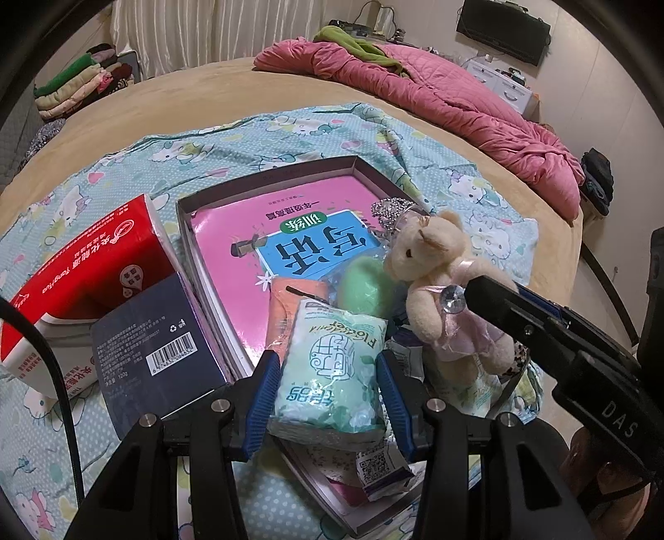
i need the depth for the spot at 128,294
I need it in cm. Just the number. 12.2
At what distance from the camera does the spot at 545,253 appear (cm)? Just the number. 31.5
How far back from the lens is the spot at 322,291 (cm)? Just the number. 19.1
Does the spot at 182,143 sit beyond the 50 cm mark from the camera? nope
